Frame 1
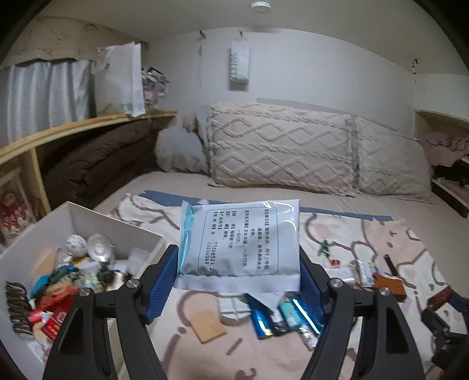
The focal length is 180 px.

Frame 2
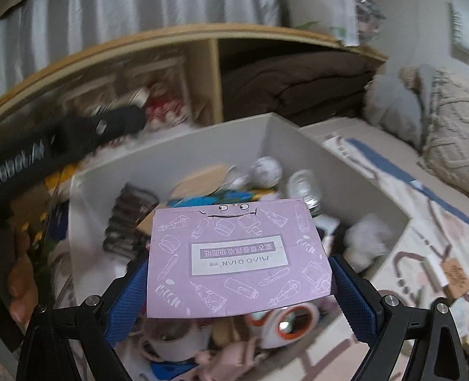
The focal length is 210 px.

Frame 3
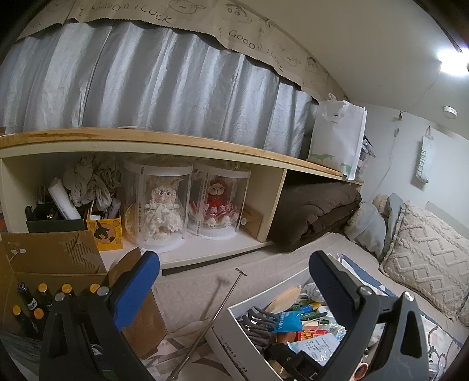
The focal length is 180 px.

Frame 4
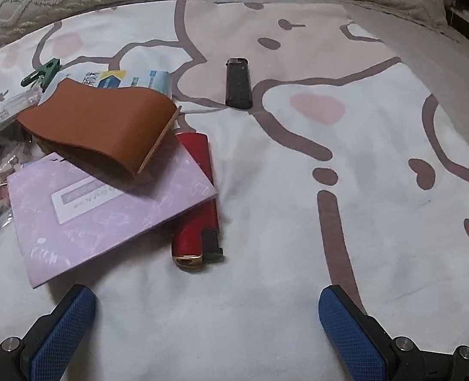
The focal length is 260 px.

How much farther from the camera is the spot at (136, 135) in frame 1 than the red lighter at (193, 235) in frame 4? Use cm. 54.6 centimeters
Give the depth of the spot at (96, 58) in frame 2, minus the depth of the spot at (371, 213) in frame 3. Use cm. -44.3 centimeters
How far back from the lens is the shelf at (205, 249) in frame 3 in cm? 47.5 centimeters
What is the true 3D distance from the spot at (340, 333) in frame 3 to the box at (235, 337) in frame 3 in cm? 23.7 centimeters
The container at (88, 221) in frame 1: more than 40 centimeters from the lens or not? Nope
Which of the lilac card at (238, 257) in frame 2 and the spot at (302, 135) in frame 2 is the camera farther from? The spot at (302, 135) in frame 2
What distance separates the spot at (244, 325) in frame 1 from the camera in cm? 23.3 centimeters
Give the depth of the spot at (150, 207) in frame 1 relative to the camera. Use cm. 49.4 centimeters
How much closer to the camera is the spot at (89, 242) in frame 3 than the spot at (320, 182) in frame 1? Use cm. 46.2 centimeters
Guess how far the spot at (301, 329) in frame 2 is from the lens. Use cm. 14.5 centimeters
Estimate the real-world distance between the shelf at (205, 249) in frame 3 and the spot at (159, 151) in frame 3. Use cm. 29.4 centimeters
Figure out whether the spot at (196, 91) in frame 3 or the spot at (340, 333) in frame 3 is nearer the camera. The spot at (340, 333) in frame 3
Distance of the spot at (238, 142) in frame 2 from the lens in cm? 32.3 centimeters
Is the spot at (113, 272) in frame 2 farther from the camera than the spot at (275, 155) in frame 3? Nope
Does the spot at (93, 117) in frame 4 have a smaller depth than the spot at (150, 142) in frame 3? Yep
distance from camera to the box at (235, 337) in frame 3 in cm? 17.2 centimeters
